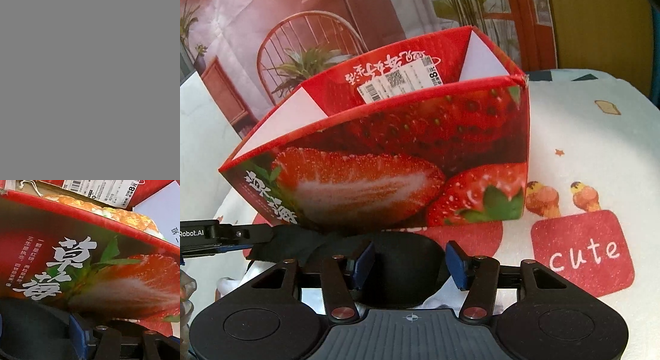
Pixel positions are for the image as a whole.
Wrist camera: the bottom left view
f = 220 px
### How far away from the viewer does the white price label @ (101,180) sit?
13.4 in

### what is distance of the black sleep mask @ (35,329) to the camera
6.8 in

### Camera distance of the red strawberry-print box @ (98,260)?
6.3 in

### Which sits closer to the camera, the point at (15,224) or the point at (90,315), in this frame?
the point at (15,224)

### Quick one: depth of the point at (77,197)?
14.1 in

